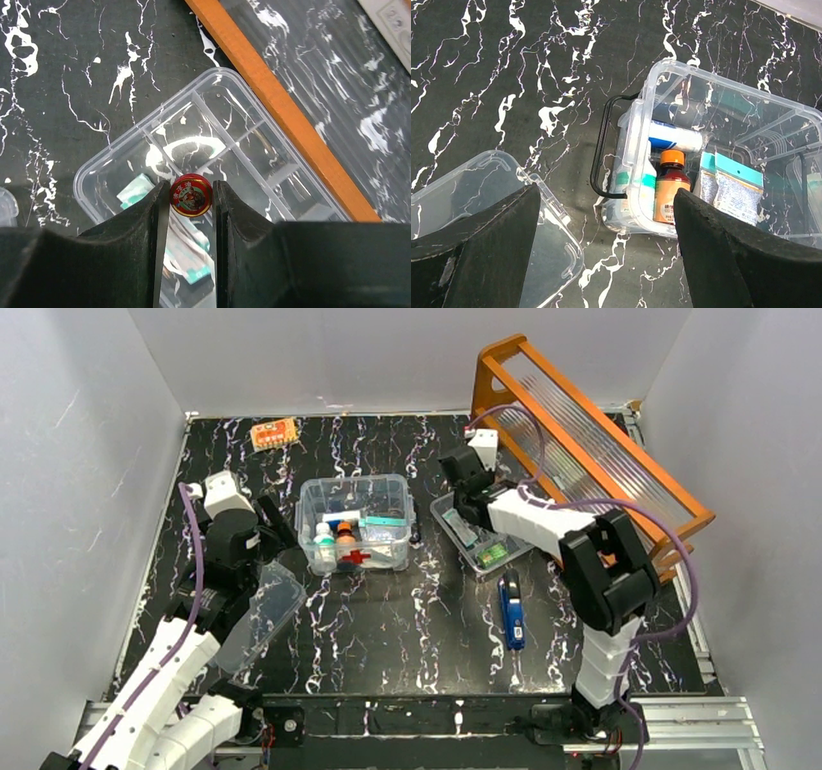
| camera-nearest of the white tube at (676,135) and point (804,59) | the white tube at (676,135) |
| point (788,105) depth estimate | 12.5 inches |
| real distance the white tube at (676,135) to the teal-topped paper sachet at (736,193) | 3.9 inches |
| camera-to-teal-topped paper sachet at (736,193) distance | 13.8 inches |
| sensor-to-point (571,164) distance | 14.0 inches |
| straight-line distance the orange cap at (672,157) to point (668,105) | 2.5 inches |
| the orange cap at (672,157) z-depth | 14.0 inches |
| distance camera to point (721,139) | 16.8 inches |
